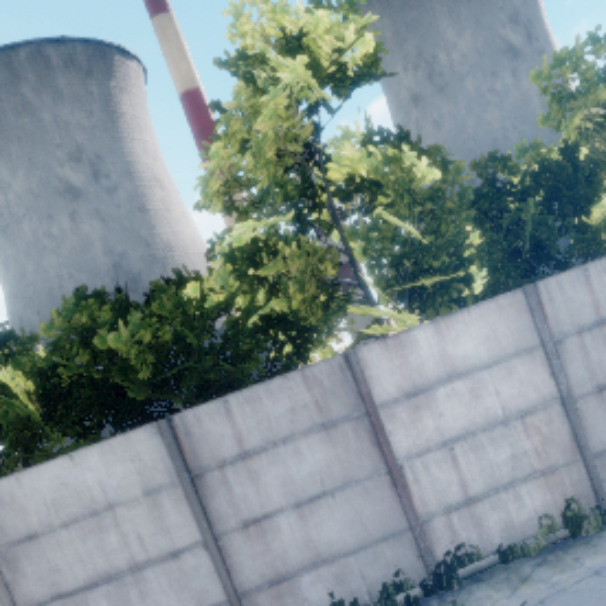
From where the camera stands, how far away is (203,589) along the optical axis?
996 centimetres

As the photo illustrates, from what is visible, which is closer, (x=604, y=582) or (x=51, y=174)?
(x=604, y=582)

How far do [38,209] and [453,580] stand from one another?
248 ft

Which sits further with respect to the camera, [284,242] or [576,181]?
[576,181]

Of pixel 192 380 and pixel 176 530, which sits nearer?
pixel 176 530

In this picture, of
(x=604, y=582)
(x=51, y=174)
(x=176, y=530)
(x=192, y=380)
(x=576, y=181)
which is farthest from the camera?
(x=51, y=174)

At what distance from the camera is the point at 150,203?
81.6 metres

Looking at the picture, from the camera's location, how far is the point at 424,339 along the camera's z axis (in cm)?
1055

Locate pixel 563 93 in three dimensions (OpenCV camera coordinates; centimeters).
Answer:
(621, -485, 1709)

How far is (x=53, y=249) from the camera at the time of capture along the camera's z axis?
77398mm

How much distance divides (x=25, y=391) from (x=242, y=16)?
8.49 metres

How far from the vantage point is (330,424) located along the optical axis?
34.1 feet

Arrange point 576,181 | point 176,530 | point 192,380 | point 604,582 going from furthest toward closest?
point 576,181 > point 192,380 > point 176,530 > point 604,582

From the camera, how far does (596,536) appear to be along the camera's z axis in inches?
367

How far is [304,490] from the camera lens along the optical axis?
33.6 feet

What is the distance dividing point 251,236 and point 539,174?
24.0 ft

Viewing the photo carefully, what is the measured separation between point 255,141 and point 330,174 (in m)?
1.47

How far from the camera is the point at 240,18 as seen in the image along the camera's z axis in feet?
47.3

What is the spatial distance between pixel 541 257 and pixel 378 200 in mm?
4181

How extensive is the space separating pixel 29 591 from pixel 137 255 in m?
69.6

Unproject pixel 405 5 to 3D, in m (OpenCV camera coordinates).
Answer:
(12.07, -32.73, 85.41)

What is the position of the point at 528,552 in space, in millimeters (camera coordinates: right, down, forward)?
(3288, 3632, 9533)

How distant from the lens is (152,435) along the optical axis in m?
10.2
